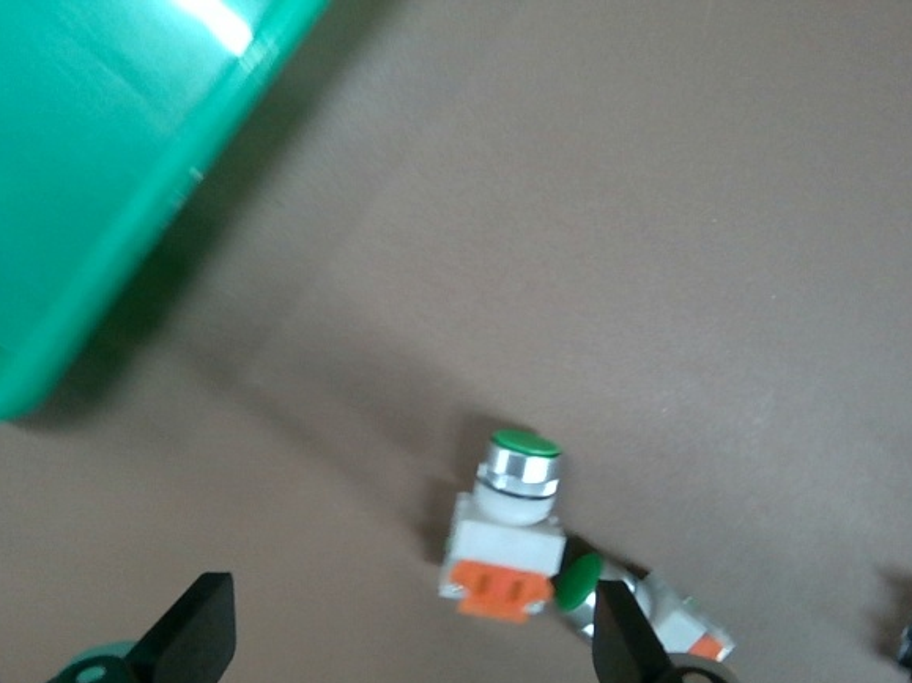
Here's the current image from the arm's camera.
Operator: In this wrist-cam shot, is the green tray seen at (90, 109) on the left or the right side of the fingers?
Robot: left
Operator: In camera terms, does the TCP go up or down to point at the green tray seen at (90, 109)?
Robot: up
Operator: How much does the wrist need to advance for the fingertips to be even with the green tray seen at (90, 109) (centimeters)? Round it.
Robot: 6 cm
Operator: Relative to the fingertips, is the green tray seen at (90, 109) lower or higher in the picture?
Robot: higher
